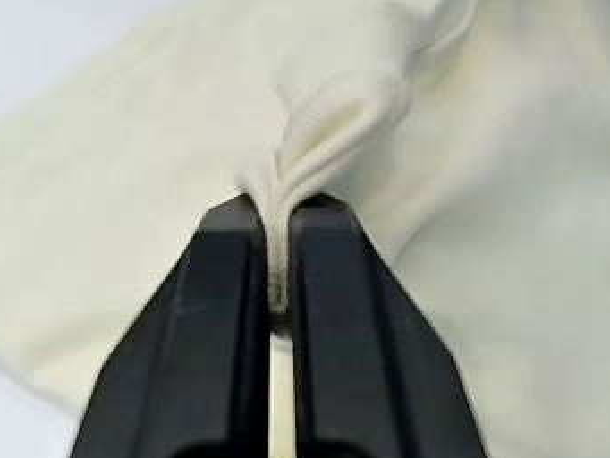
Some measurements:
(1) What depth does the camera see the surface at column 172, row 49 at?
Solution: 30 centimetres
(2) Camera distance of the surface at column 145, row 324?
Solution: 7 centimetres
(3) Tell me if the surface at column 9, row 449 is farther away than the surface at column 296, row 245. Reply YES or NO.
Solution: YES
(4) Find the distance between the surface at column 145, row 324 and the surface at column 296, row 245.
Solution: 2 centimetres
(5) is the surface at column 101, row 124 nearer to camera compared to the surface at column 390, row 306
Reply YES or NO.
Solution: NO
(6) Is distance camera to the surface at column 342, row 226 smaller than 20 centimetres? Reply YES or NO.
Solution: YES
